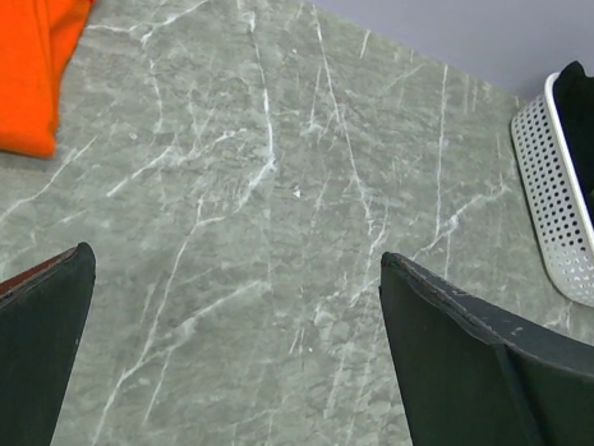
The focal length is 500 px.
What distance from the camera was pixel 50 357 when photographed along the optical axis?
116 millimetres

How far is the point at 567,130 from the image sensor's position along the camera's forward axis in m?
0.763

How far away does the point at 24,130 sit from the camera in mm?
357

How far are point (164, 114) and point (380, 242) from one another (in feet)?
0.889

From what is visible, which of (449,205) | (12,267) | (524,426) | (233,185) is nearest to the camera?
(524,426)

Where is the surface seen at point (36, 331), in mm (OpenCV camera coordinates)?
(-58, 24, 108)

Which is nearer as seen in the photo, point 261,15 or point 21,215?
point 21,215

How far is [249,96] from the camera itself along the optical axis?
541 millimetres

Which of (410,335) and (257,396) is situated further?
(257,396)

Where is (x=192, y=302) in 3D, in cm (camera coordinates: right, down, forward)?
(-9.0, 6.8, 42.5)

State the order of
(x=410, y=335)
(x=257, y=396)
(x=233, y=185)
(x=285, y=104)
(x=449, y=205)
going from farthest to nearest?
1. (x=449, y=205)
2. (x=285, y=104)
3. (x=233, y=185)
4. (x=257, y=396)
5. (x=410, y=335)

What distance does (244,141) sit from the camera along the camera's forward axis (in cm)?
51.6

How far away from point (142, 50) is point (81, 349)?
0.969 ft

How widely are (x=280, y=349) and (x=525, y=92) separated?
0.655m

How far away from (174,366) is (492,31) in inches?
24.97

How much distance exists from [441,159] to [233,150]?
313mm

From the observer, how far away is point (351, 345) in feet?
1.635

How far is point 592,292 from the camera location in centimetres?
66.8

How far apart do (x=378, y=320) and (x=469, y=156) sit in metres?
0.315

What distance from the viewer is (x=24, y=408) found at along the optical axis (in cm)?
10.3

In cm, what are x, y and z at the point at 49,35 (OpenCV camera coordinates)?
(-21.0, -16.0, 40.0)

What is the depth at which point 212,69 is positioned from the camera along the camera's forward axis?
526mm
